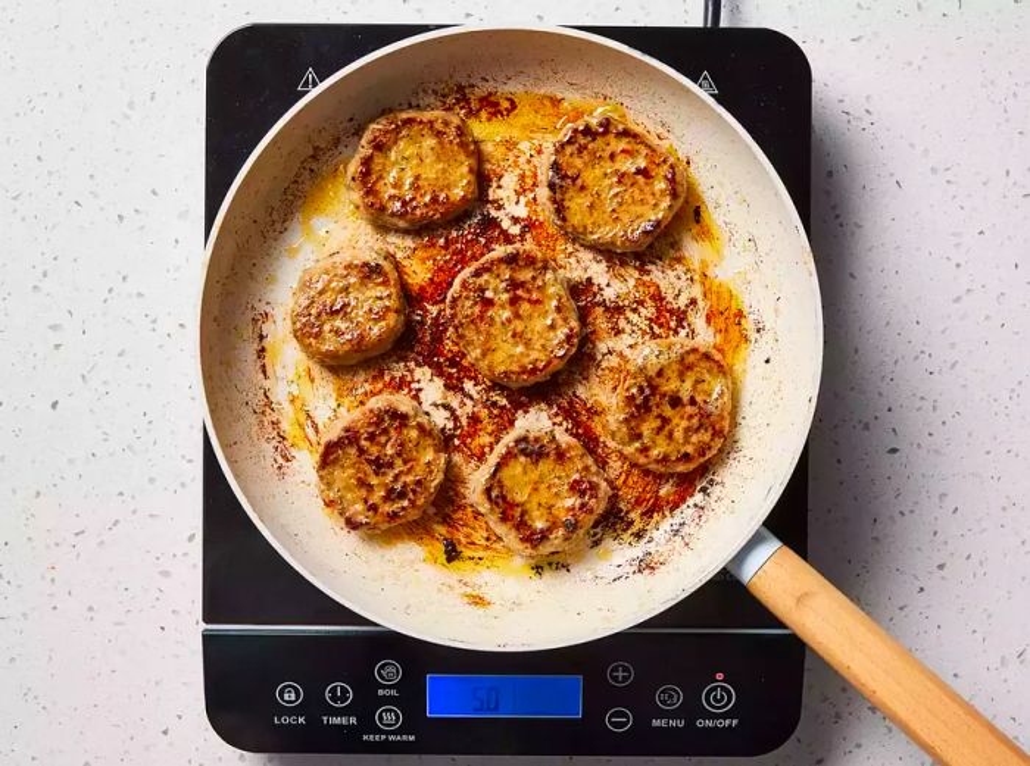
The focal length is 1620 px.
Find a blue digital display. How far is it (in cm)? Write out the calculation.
Pixel: (503, 696)
Edges: (425, 696), (581, 696)
Apparent size = 581 - 425 = 156 px
Real size ~ 7.6 cm
Distance from the camera = focal length * real size / apparent size = 1620 * 7.6 / 156 = 78.9 cm
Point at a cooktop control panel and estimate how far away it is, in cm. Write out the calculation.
Pixel: (505, 696)
Edges: (209, 691), (796, 696)
Apparent size = sqrt((796 - 209)**2 + (696 - 691)**2) = 587 px
Real size ~ 28.4 cm
Distance from the camera = focal length * real size / apparent size = 1620 * 28.4 / 587 = 78.4 cm
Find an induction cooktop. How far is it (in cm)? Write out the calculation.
Pixel: (490, 694)
Edges: (425, 30), (484, 753)
Apparent size = sqrt((484 - 425)**2 + (753 - 30)**2) = 725 px
Real size ~ 35.0 cm
Distance from the camera = focal length * real size / apparent size = 1620 * 35.0 / 725 = 78.2 cm
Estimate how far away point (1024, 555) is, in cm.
81.8
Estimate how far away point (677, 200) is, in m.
0.763
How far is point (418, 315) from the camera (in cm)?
78.1
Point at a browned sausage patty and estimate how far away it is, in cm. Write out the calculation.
Pixel: (514, 316)
Edges: (484, 258), (545, 378)
Apparent size = sqrt((545 - 484)**2 + (378 - 258)**2) = 135 px
Real size ~ 6.3 cm
Distance from the camera = focal length * real size / apparent size = 1620 * 6.3 / 135 = 75.6 cm
